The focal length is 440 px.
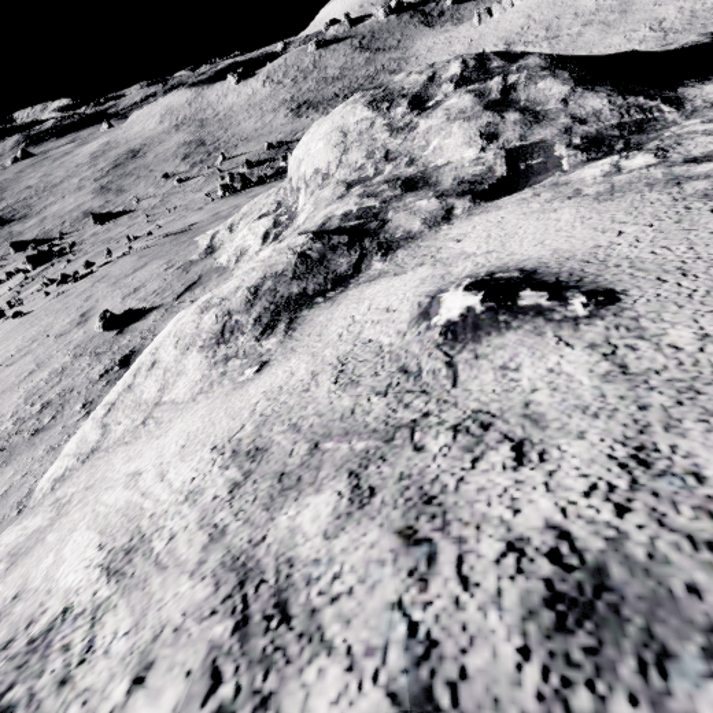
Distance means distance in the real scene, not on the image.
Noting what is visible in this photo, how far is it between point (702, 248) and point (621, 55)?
597 centimetres

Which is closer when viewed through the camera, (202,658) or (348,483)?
(202,658)

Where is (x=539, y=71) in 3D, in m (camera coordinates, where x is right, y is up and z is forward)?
(2.37, 3.70, 5.47)

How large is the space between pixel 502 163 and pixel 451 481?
13.3 feet

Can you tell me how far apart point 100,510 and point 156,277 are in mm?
7492

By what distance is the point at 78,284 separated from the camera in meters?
12.9

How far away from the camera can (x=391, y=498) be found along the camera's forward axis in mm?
1471

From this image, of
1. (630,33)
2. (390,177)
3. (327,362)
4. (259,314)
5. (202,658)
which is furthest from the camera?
(630,33)

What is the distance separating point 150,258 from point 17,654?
1118 cm

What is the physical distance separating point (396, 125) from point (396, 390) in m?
5.16

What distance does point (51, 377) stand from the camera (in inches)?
232

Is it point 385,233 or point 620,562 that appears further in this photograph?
point 385,233

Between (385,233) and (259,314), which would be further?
(385,233)

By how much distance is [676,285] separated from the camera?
73.2 inches

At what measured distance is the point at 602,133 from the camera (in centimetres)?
424

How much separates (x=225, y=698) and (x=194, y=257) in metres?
9.25

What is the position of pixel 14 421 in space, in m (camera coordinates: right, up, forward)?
(-3.89, -0.72, 5.03)

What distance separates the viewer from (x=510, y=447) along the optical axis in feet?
4.83

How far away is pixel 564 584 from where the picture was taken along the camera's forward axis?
1055 mm

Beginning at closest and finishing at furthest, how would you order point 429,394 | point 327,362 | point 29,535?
point 429,394, point 327,362, point 29,535

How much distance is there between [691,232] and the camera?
7.26 feet

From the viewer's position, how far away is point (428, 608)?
111 cm

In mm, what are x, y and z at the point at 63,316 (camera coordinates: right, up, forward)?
(-6198, 883, 9232)
